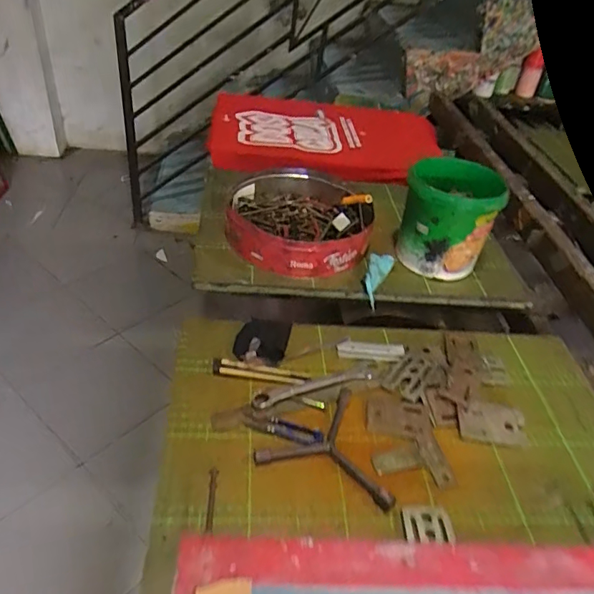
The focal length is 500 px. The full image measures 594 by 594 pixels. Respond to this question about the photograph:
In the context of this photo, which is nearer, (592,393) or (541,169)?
(592,393)

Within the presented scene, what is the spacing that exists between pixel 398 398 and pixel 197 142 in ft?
6.465

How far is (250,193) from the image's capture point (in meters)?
0.938

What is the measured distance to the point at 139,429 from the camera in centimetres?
160.6

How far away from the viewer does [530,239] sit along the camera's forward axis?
3.199 ft

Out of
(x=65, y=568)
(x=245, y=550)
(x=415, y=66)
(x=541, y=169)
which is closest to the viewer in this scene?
(x=245, y=550)

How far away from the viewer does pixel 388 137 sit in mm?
1366

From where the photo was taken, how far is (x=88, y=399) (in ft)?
6.045

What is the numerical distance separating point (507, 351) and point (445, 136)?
2.608 feet

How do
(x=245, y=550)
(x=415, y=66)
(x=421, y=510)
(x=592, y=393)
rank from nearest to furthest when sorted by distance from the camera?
(x=245, y=550), (x=421, y=510), (x=592, y=393), (x=415, y=66)

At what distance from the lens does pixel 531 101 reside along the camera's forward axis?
2259mm

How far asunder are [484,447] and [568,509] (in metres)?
0.108

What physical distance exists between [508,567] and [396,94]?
2053 mm

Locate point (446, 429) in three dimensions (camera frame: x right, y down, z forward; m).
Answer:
(0.187, 0.165, 0.620)

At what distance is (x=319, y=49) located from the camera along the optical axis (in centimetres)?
198.9

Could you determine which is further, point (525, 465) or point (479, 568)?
point (525, 465)

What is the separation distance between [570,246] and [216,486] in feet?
2.561

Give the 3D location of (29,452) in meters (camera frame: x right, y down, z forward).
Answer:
(-0.934, 0.544, 1.735)

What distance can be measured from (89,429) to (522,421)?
4.985 feet

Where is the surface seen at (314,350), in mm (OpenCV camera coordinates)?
(25, 76, 706)

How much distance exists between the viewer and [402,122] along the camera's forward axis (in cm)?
141.3

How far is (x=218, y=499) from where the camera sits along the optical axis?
525 millimetres

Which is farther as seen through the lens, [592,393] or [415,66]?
[415,66]
